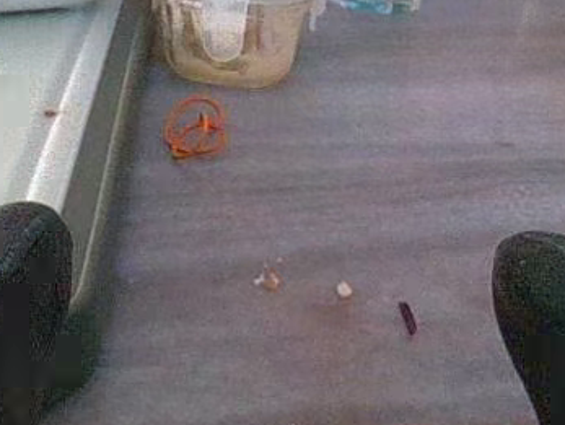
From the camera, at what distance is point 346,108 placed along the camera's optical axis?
24.8 centimetres

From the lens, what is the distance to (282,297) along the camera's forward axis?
0.160m

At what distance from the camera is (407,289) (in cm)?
16.9

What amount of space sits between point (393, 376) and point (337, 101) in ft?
0.434

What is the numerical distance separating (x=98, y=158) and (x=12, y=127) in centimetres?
3.0

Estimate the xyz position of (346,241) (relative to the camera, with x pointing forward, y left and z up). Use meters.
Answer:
(0.181, -0.017, -0.008)

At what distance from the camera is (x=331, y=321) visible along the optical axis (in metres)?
0.156

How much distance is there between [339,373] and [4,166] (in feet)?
0.307

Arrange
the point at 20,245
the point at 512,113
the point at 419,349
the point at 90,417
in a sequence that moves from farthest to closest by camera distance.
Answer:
1. the point at 512,113
2. the point at 419,349
3. the point at 90,417
4. the point at 20,245

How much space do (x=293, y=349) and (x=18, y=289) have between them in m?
0.082

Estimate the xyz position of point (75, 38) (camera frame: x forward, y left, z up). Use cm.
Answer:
(22.2, 7.2, 6.0)

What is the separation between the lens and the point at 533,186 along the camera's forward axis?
0.712 ft

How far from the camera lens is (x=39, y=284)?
0.272 feet

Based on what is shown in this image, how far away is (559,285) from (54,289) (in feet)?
0.219

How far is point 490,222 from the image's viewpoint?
0.648 ft

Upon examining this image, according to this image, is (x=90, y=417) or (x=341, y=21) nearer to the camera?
(x=90, y=417)

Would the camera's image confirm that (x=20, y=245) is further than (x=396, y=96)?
No

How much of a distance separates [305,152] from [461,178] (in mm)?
51

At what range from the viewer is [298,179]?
8.00 inches

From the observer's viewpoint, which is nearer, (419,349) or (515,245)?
(515,245)

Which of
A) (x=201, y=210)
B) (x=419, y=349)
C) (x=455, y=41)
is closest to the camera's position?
(x=419, y=349)

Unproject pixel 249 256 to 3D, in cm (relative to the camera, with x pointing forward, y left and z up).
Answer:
(17.1, 0.9, -1.1)

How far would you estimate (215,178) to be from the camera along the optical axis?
0.198 meters
